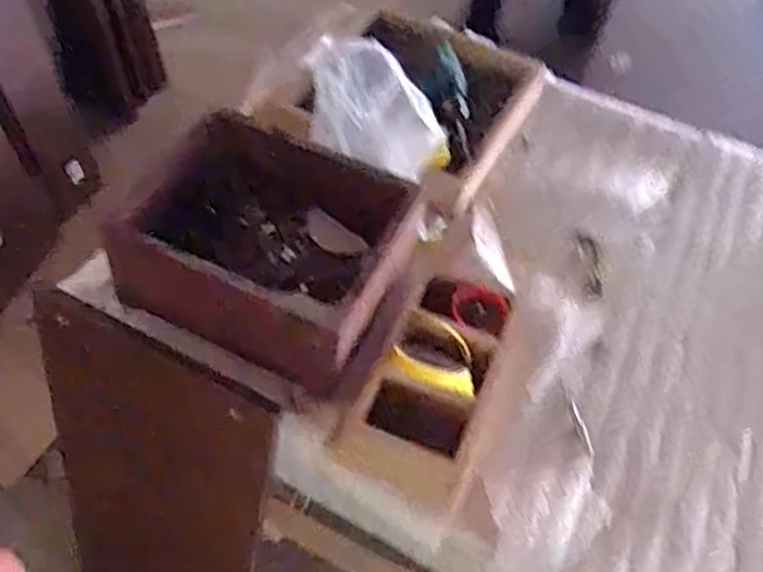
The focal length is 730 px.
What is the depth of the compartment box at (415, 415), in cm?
87.5
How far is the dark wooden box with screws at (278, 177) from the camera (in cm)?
94.1
